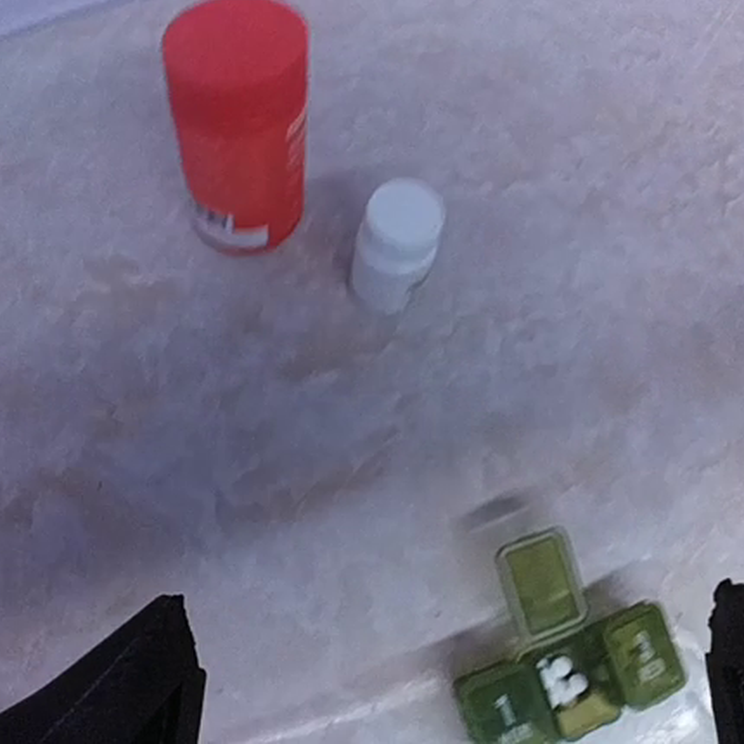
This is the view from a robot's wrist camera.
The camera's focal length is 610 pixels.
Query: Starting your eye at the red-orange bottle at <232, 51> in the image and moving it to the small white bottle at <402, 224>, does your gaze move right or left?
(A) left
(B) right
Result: B
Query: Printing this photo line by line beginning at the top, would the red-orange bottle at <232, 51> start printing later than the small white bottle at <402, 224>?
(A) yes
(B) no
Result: B
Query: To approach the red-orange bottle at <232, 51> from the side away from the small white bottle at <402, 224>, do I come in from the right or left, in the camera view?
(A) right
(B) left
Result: B
